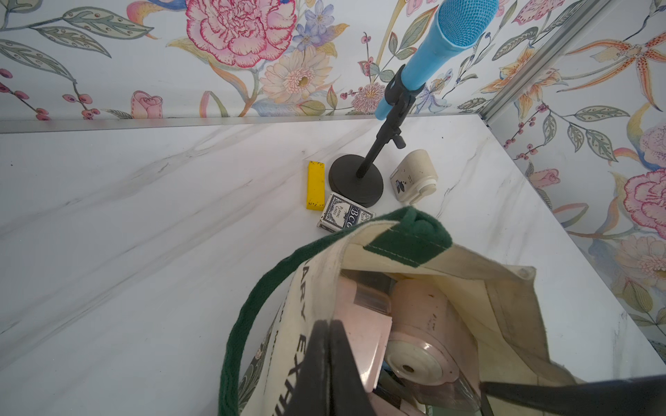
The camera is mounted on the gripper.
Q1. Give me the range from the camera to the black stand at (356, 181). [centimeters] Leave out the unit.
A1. 44.2

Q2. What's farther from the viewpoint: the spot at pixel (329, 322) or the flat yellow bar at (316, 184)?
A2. flat yellow bar at (316, 184)

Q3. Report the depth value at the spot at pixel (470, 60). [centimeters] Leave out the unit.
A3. 56.2

